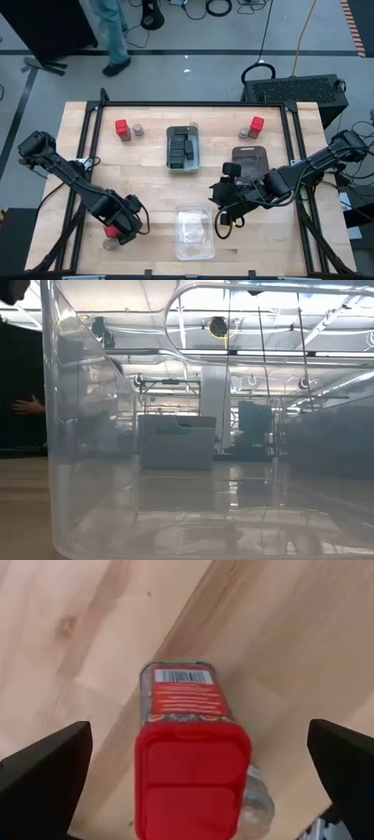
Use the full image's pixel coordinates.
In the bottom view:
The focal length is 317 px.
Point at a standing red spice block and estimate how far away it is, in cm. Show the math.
Position in the image: (191, 771)
Opposite edges: (135, 753), (250, 753)
Span in pixels = 250 − 135 = 115 px
Actual span ≈ 4.6 cm
Depth = focal length × actual span ÷ span in pixels = 317 × 4.6 ÷ 115 = 12.7 cm
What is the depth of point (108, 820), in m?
0.247
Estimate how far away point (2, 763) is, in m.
0.072
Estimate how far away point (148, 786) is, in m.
0.130
